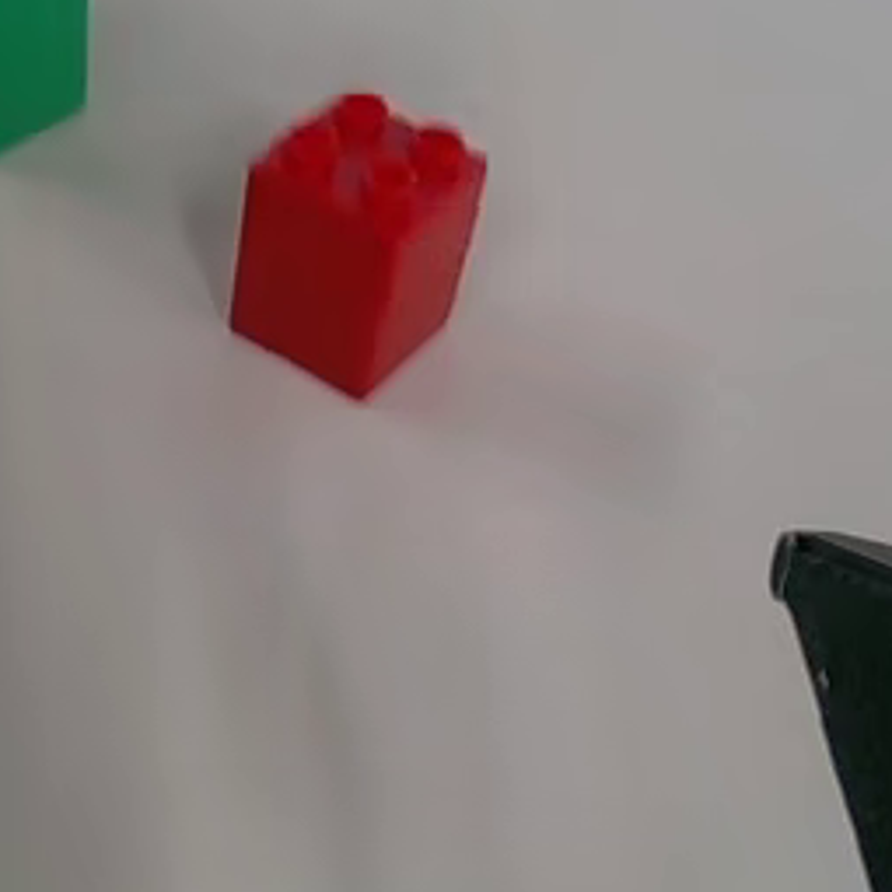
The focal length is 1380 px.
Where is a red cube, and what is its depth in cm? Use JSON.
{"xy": [365, 197], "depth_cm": 22.5}
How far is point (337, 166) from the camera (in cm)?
23.1
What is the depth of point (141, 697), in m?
0.203
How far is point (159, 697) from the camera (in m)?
0.203
